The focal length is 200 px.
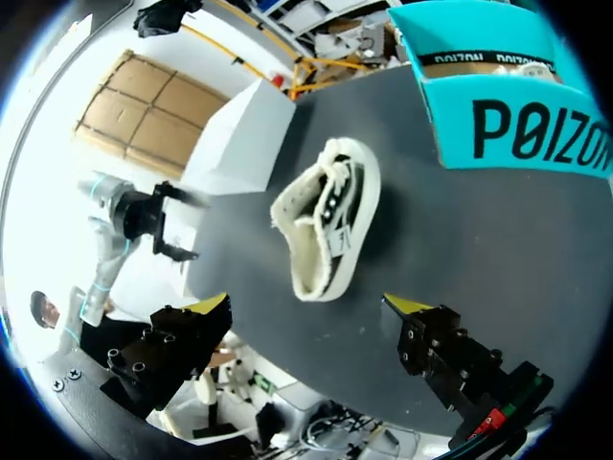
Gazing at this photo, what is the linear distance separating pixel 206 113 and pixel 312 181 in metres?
1.510

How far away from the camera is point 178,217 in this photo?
53.14 inches

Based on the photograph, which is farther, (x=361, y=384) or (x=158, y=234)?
(x=158, y=234)

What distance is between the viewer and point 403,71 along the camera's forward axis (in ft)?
1.024

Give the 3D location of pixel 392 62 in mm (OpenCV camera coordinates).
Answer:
(632, -1213, 1022)

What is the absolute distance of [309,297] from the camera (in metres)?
0.264

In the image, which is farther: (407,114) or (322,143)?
(322,143)

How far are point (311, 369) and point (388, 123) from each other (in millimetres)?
449

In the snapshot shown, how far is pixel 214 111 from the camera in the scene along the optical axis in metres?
1.311

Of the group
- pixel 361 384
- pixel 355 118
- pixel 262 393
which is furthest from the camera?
pixel 262 393

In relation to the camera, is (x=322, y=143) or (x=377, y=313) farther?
(x=322, y=143)

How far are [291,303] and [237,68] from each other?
7.151ft

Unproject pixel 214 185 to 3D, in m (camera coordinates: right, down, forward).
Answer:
(-0.273, -0.125, 0.549)

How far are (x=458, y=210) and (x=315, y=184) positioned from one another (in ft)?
0.677

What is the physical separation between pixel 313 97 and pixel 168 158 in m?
1.179

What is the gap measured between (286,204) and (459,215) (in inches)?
9.44

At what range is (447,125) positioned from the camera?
15.8 centimetres

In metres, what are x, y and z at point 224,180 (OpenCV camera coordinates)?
(-0.206, -0.119, 0.475)

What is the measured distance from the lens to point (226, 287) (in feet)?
1.611

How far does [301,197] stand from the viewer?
0.295 m

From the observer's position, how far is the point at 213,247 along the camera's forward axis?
0.598 metres

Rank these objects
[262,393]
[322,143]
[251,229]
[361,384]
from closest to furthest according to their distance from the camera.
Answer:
[361,384], [322,143], [251,229], [262,393]

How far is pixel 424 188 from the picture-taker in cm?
24.8
